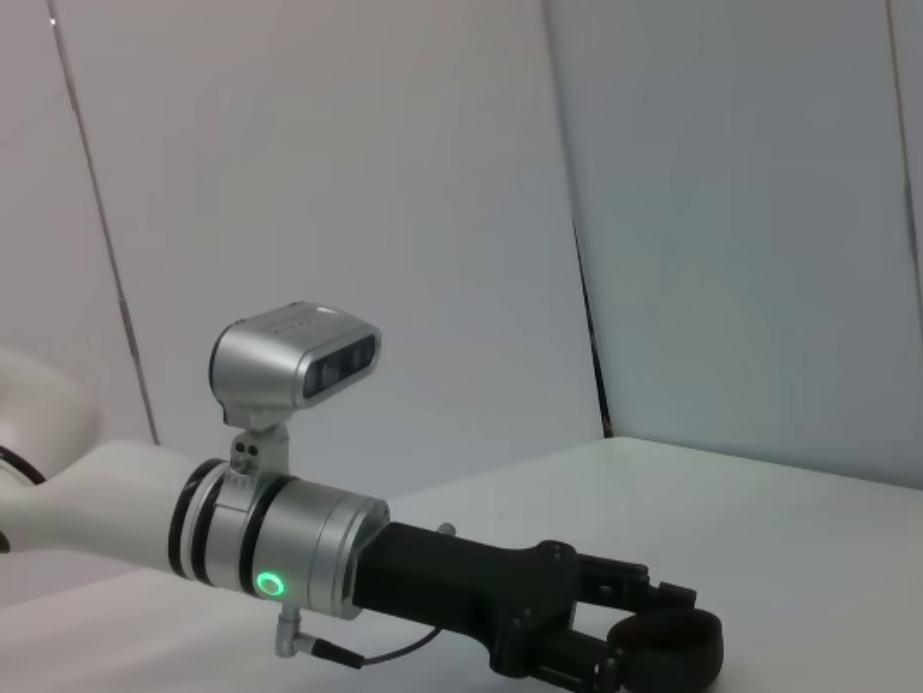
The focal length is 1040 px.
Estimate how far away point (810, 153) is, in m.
0.696
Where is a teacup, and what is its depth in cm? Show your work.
Location: (674, 657)
Opposite edges: (620, 663), (723, 650)
Span in the image = √((723 - 620)² + (663 - 650)²) = 104 px
Physical span ≈ 4.6 cm
Depth = focal length · physical span / span in the image = 1040 · 4.6 / 104 = 46.0 cm
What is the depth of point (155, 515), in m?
0.468
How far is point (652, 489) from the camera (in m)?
0.813
